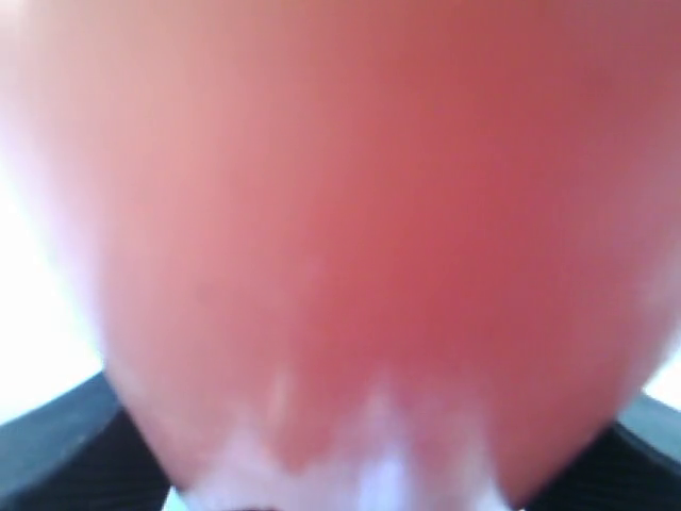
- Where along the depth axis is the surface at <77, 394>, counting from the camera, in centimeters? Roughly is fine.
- approximately 8 centimeters
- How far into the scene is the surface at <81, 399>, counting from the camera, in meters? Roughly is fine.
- approximately 0.08 meters
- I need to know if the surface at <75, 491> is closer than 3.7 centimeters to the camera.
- no
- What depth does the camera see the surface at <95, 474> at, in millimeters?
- approximately 73 millimeters
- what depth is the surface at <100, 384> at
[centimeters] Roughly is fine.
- approximately 8 centimeters
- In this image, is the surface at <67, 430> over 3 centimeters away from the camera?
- yes
